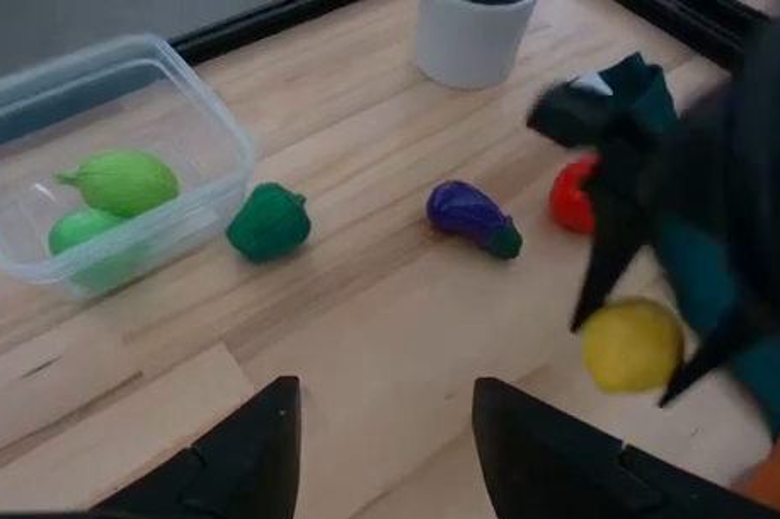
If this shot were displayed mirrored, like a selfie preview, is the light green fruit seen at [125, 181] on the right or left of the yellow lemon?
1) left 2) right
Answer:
2) right
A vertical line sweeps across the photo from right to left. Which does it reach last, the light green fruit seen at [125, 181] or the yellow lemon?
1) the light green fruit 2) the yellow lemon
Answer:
1) the light green fruit
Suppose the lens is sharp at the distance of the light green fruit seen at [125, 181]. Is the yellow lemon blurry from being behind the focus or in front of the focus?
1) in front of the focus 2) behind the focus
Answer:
1) in front of the focus
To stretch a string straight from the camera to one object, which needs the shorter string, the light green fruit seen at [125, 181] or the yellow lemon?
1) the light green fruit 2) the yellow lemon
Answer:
2) the yellow lemon
